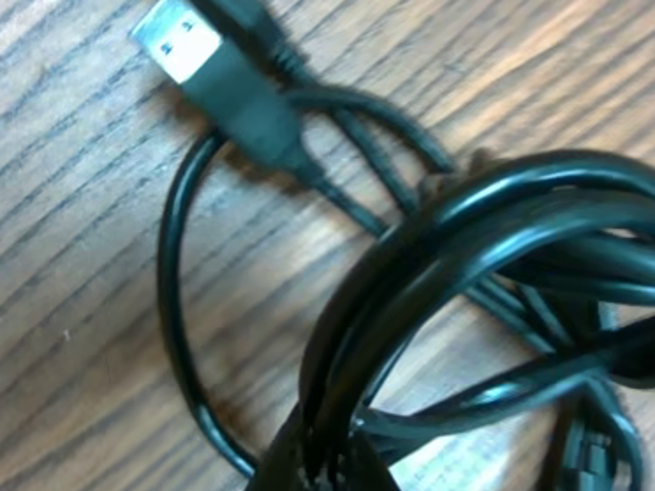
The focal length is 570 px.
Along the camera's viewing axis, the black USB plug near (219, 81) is 4 in out.
